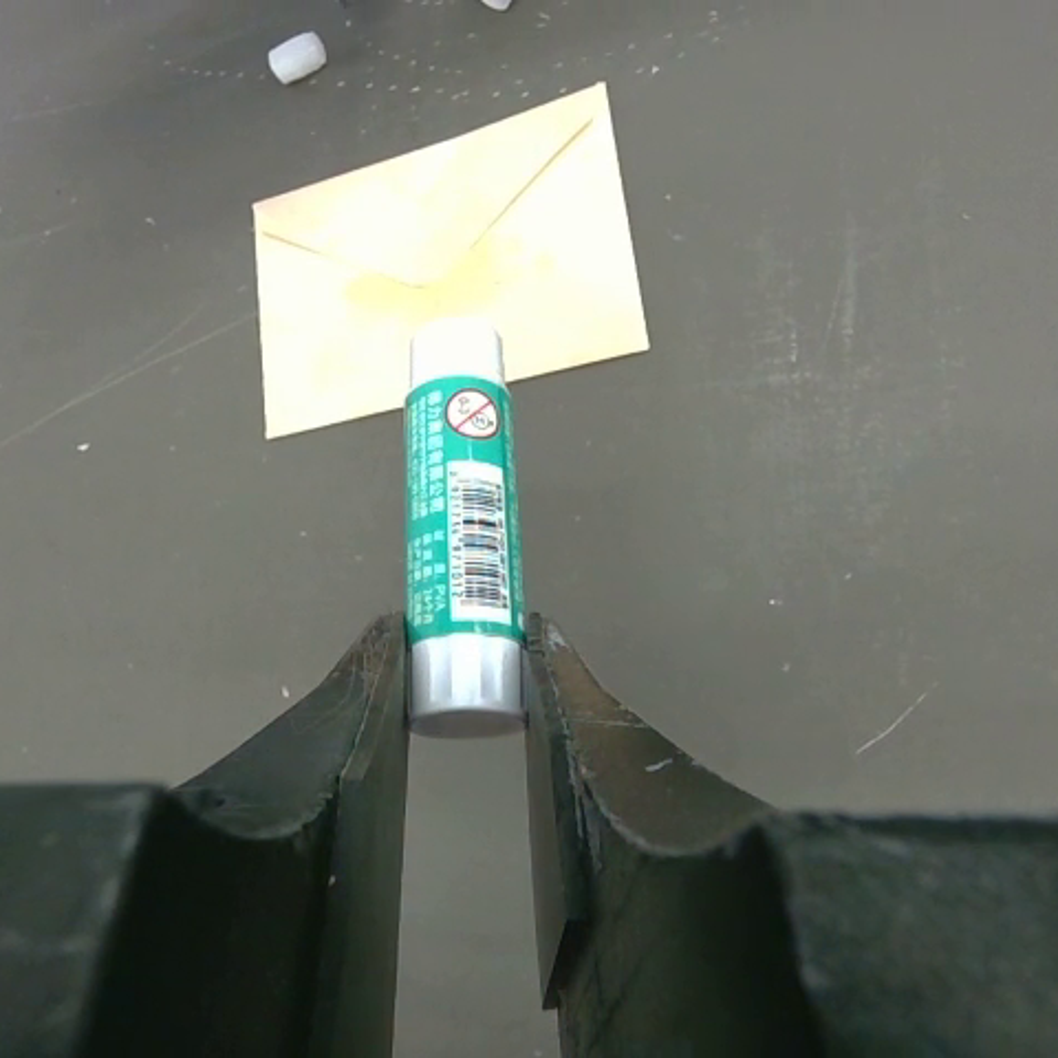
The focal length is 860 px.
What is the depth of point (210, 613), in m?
0.358
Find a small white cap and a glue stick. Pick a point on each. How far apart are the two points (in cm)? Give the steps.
Small white cap: at (298, 56), depth ≈ 38.0 cm
Glue stick: at (463, 512), depth ≈ 13.8 cm
Gap in the image plane ≈ 22.1 cm
Depth gap = 38.0 − 13.8 = 24.2 cm
Straight-line distance = √(gap in the image plane² + depth gap²) = √(22.1² + 24.2²) = 32.8 cm
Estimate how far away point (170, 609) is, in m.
0.366
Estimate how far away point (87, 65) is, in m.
0.447
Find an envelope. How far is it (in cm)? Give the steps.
Position in the image: (499, 221)
Opposite edges: (261, 302), (626, 216)
Span in pixels = √((626 − 261)² + (302 − 216)²) = 375 px
Actual span ≈ 15.9 cm
Distance = focal length × actual span ÷ span in pixels = 860 × 15.9 ÷ 375 = 36.5 cm
